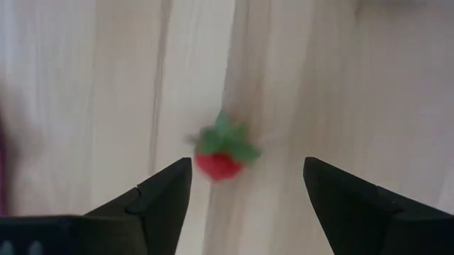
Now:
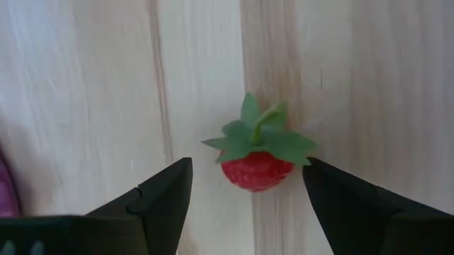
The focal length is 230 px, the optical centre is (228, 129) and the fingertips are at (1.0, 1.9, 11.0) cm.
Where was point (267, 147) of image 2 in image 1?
[229, 150]
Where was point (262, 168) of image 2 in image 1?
[224, 164]
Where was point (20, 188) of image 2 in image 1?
[7, 146]
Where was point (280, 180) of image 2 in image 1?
[234, 175]
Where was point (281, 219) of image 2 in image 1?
[231, 204]
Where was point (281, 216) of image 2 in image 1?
[231, 202]
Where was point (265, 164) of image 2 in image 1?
[226, 162]
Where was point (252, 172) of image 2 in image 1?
[216, 166]
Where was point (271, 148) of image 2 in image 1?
[232, 151]
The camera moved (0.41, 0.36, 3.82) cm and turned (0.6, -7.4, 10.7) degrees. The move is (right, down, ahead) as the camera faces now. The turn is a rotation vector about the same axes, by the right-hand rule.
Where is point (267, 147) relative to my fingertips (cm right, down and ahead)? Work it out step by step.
In image 1: (229, 150)
Lens distortion: small
Corrected for the turn = (229, 150) rotated by (-0.6, 7.4, -10.7) degrees = (263, 149)
Disparity in x = 263 − 267 = -4 px, too small to triangulate
Depth by eye ≈ 10.3 cm
Right of the camera = (x − centre x) × depth ÷ focal length = (267 − 228) × 10.3 ÷ 230 = 1.7 cm
Down from the camera = (y − centre y) × depth ÷ focal length = (147 − 129) × 10.3 ÷ 230 = 0.8 cm
From the fingertips = (right, down, depth) − fingertips = (1.7, 0.8, 10.3) − (1.0, 1.9, 11.0) = (0.7, -1.1, -0.7) cm
Would the fingertips close on that exact spot? maybe
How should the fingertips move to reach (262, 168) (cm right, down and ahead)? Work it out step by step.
In image 1: (224, 164)
Lens distortion: small
Corrected for the turn = (224, 164) rotated by (-0.6, 7.4, -10.7) degrees = (261, 164)
Disparity in y = 164 − 168 = -4 px, too small to triangulate
Depth by eye ≈ 10.1 cm
Right of the camera = (x − centre x) × depth ÷ focal length = (262 − 228) × 10.1 ÷ 230 = 1.5 cm
Down from the camera = (y − centre y) × depth ÷ focal length = (168 − 129) × 10.1 ÷ 230 = 1.7 cm
From the fingertips = (right, down, depth) − fingertips = (1.5, 1.7, 10.1) − (1.0, 1.9, 11.0) = (0.5, -0.2, -0.9) cm
Would the fingertips close on that exact spot? yes
